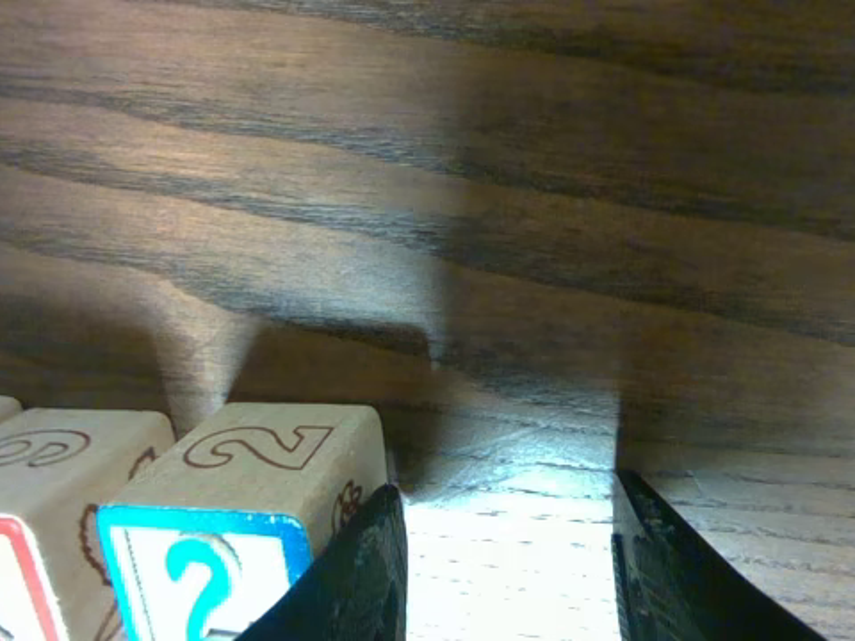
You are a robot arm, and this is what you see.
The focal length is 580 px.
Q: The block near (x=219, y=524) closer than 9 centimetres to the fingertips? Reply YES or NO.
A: YES
